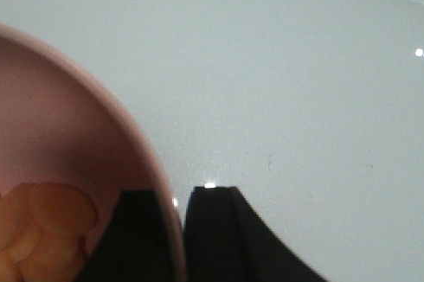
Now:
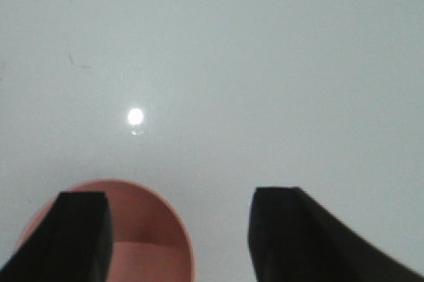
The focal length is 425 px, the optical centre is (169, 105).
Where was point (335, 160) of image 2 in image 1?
out of view
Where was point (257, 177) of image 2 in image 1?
out of view
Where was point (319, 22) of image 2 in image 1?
out of view
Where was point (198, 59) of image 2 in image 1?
out of view
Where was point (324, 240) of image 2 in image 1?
on the gripper
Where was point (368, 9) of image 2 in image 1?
out of view
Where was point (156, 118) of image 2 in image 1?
out of view
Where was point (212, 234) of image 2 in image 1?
out of view
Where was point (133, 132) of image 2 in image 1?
out of view
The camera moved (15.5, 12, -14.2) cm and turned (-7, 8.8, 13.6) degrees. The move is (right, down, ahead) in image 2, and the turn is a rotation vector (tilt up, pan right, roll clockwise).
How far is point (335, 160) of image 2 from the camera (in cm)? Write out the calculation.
Match in image 1: out of view, so can't triangulate
Depth by eye ≈ 41.8 cm
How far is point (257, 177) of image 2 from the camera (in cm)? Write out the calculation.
Match in image 1: out of view, so can't triangulate
Depth by eye ≈ 40.8 cm
